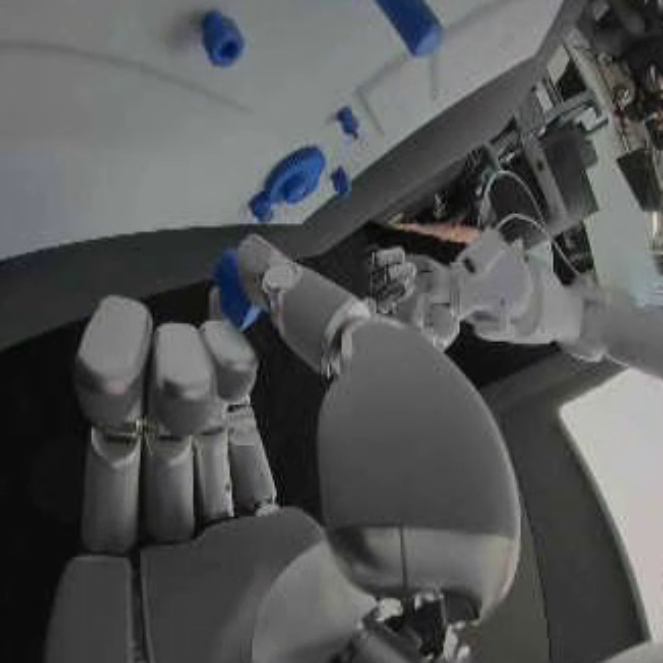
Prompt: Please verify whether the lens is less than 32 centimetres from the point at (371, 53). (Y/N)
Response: Y

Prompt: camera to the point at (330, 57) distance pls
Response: 13.4 centimetres from the camera.

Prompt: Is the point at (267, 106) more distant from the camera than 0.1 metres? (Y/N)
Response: Y

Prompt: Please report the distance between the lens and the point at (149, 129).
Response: It's about 10.2 centimetres away.

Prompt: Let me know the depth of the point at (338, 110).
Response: It's 19.4 centimetres away.

